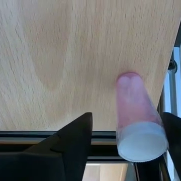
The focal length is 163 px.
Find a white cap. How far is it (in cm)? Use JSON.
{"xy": [143, 142], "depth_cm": 8.1}
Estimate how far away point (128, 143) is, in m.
0.081
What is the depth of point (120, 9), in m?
0.102
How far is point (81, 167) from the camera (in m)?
0.082
